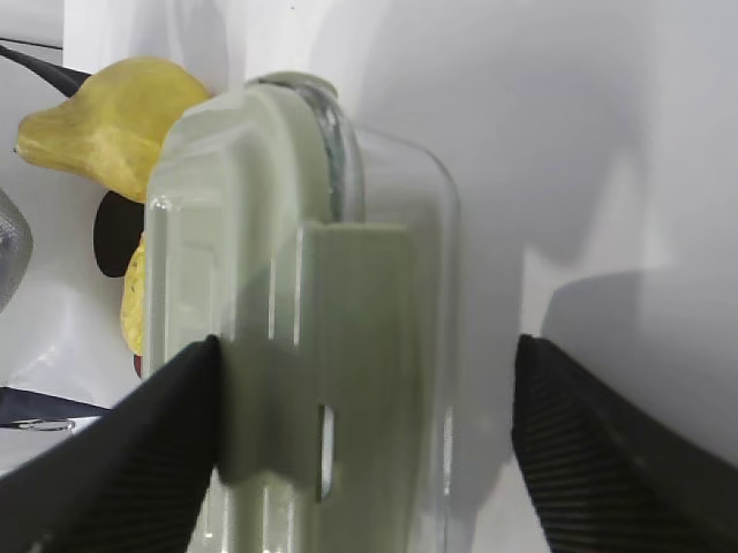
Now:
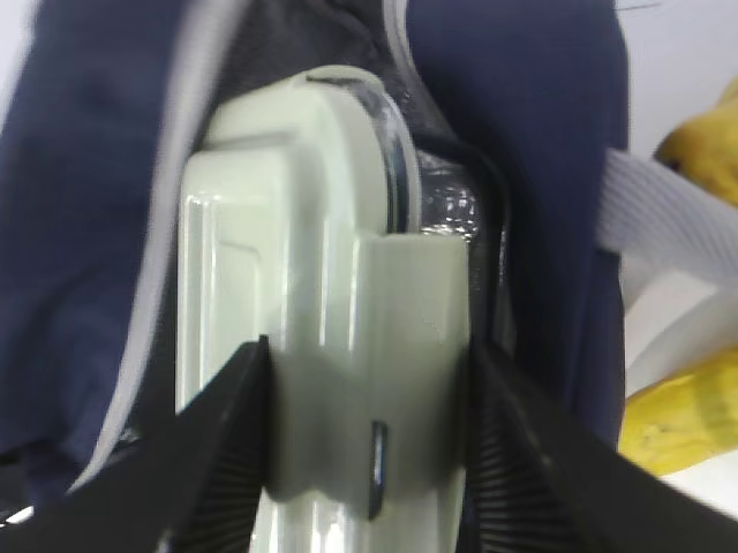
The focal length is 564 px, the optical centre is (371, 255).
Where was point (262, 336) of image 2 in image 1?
moved
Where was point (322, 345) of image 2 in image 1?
moved
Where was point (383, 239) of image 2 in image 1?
moved
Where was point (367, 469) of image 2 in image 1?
moved
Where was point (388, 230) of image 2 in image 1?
moved
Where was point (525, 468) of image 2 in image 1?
on the gripper
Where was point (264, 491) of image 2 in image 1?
on the gripper
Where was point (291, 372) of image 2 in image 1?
moved
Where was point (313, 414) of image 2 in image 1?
moved
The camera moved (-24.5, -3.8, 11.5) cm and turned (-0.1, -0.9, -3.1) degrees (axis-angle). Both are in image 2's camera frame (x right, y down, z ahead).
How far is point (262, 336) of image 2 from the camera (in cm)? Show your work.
Same point in image 1: it moved, so can't triangulate
Depth ≈ 11.3 cm
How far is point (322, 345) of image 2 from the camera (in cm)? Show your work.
Same point in image 1: it moved, so can't triangulate
Depth ≈ 9.8 cm
